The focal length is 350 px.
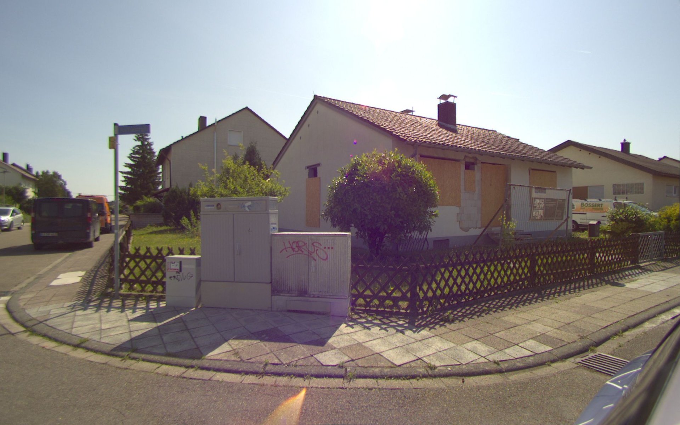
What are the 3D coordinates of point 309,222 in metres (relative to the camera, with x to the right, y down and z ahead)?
(-1.14, 0.60, 15.63)

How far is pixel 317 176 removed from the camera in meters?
15.0

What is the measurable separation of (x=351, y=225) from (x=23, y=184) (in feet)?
235

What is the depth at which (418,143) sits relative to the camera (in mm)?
10352

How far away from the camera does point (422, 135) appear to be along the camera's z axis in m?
11.3

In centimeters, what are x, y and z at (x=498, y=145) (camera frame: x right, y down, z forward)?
(666, -249, 1434)

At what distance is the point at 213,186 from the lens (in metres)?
9.96

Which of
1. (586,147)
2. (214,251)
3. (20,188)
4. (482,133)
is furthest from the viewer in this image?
(20,188)

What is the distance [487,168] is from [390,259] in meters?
7.40

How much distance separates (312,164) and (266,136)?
18024mm

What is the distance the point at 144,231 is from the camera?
2017 centimetres

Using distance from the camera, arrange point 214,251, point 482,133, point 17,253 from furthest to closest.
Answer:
1. point 482,133
2. point 17,253
3. point 214,251

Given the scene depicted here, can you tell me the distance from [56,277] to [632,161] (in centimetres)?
3108

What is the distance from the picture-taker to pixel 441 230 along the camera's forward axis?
39.8 feet

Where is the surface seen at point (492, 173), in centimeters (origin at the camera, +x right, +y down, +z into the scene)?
(632, -137, 1416)

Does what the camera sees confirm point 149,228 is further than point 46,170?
No

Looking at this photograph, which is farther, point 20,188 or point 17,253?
point 20,188

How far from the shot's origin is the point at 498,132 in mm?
19832

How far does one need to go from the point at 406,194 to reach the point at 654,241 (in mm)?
8992

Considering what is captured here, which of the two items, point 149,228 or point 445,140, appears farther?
point 149,228

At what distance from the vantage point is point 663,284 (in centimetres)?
692

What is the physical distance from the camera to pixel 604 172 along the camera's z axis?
25.6m

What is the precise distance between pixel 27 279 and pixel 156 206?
2248 cm
